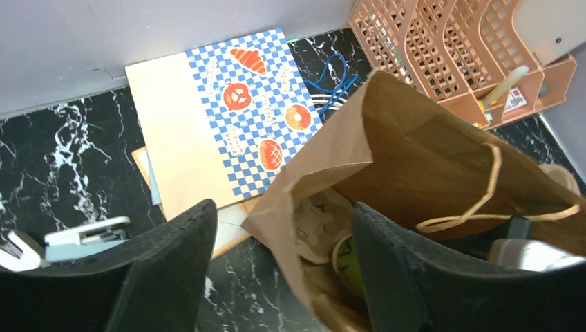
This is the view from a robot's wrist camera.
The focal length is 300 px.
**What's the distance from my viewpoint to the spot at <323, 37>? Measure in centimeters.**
59.6

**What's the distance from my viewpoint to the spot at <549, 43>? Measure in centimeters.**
53.0

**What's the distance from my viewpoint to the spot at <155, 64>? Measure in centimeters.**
50.2

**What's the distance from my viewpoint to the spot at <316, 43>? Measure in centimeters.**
58.9

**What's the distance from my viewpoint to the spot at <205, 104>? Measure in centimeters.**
49.3

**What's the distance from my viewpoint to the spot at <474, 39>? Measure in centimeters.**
62.1

